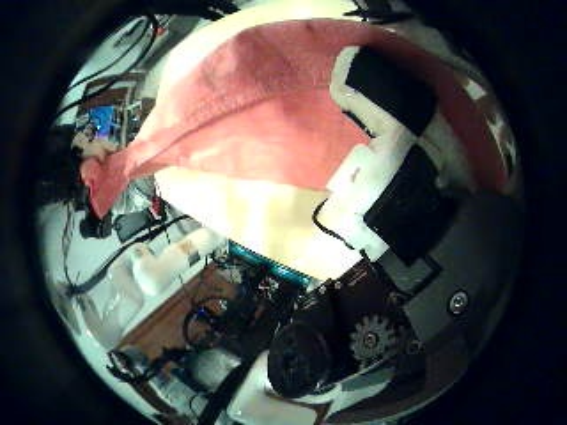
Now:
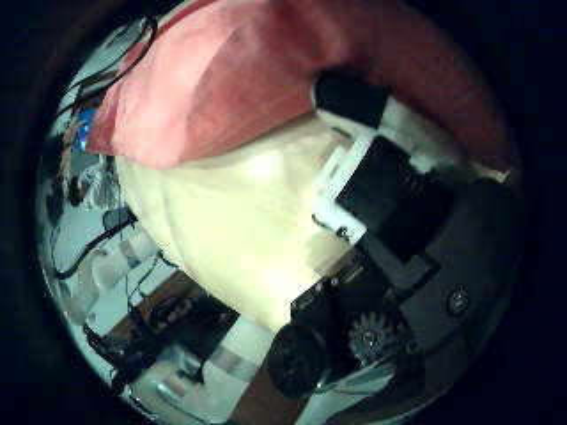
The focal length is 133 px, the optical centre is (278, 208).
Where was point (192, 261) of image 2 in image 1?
[302, 237]
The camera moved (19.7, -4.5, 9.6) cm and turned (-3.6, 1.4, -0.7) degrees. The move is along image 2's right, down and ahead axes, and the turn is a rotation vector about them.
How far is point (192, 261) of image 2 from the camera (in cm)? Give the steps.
In image 1: (302, 237)
Lens distortion: too large to triangulate
Estimated depth ≈ 19.9 cm
